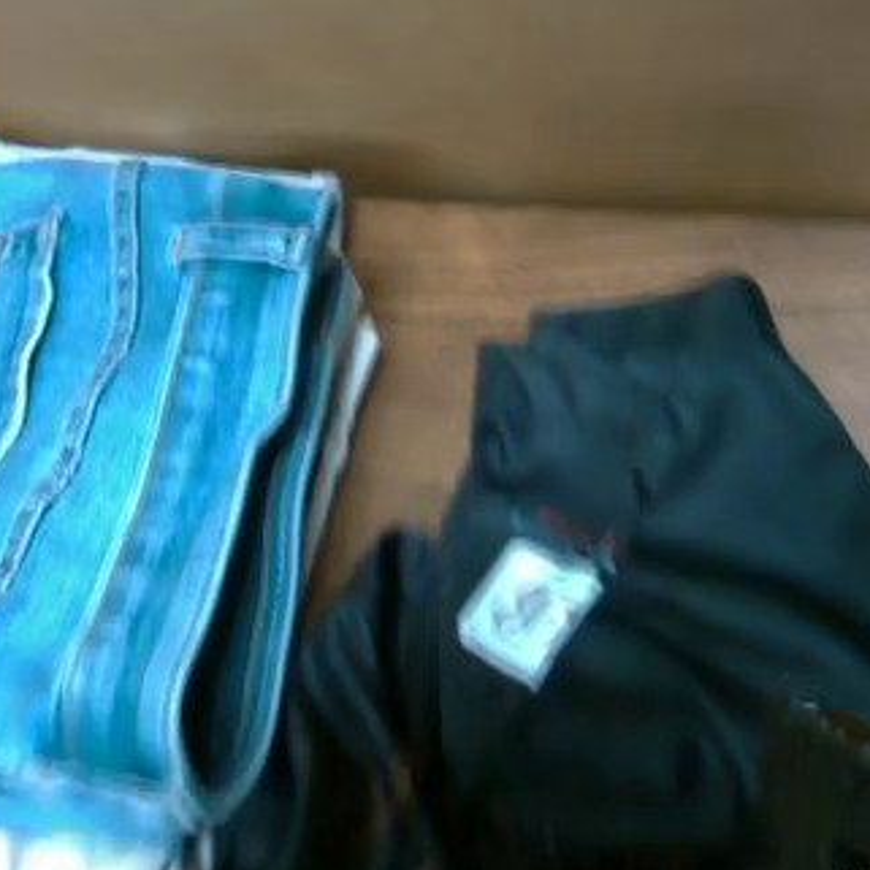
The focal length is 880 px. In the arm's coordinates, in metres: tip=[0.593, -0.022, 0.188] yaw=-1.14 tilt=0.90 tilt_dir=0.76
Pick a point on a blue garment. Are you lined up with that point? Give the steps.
Blue garment: pixel (4, 524)
Where the gripper would land if lowered straight down: (587, 760)
Error right in the picture ≈ -0.160 m
Error up in the picture ≈ 0.065 m
Picture right, in the arm's axes = (cos(yaw), sin(yaw)) = (cos(-1.14), sin(-1.14)) = (0.418, -0.909)
Picture up, in the arm's axes = (-sin(yaw), cos(yaw)) = (0.909, 0.418)
Move = error right × picture right + error up × picture up = -0.160 × (0.418, -0.909) + 0.065 × (0.909, 0.418) = (-0.008, 0.173) m
New position = tip + move = (0.593, -0.022) + (-0.008, 0.173) = (0.585, 0.151) m
Distance to move = √((-0.008)² + 0.173²) = 0.173 m
Lined up (within 0.02 m)? 0.173 ≥ 0.02, so no
